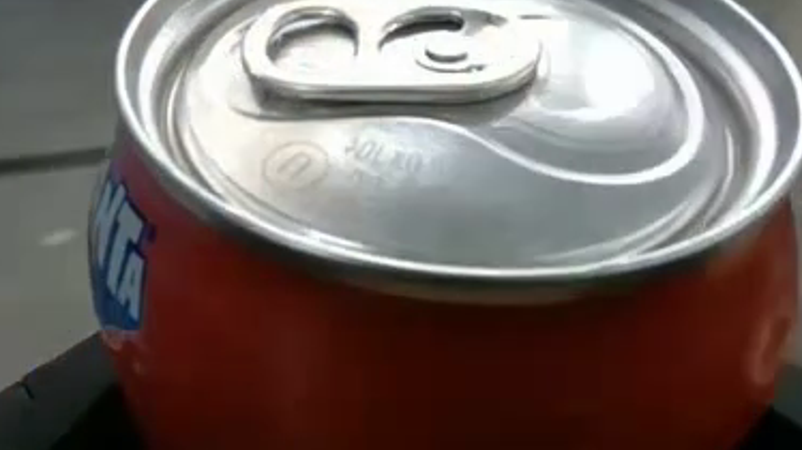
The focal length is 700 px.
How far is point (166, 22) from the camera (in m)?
0.072
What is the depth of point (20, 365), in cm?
137.6
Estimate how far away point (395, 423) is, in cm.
5.4
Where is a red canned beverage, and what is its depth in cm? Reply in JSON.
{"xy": [444, 234], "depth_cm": 5.5}
